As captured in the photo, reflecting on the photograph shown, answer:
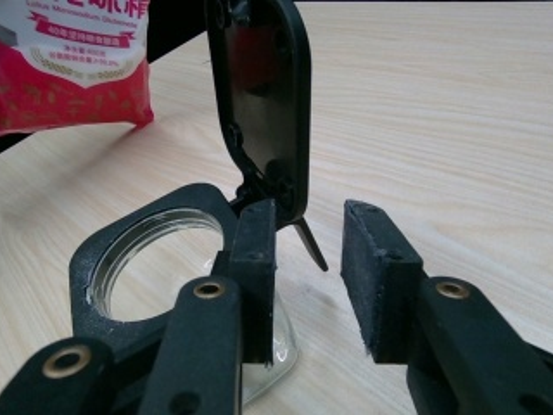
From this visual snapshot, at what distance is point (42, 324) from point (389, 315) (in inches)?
10.19

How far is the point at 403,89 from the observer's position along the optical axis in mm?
351

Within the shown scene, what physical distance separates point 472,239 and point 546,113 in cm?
14.0

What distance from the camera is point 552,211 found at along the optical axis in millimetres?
217

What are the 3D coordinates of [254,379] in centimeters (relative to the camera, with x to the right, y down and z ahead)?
(-1.1, 8.5, 18.6)

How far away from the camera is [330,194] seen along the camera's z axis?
10.69 inches

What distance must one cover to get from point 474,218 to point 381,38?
0.299 m

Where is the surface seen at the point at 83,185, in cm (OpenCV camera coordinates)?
(-18.9, -2.1, 36.8)

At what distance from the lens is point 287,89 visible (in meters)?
0.107

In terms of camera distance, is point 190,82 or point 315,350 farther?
point 190,82

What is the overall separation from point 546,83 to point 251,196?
0.288m

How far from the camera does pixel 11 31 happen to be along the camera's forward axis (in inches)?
11.55

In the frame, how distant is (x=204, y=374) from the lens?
0.051 meters

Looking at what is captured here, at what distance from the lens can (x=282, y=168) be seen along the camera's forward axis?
5.06 inches

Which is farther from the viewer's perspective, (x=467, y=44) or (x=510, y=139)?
(x=467, y=44)

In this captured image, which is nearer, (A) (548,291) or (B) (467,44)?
(A) (548,291)

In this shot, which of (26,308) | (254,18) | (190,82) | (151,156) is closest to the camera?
(254,18)

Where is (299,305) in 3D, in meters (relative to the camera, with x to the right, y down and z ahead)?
(0.013, 0.055, 0.212)

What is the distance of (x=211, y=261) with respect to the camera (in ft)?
0.828

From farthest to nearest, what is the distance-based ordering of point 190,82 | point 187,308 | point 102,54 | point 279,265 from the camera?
point 190,82 > point 102,54 > point 279,265 > point 187,308

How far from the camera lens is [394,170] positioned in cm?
27.3

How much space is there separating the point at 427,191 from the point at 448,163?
0.105ft

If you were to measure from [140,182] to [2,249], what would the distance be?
130mm
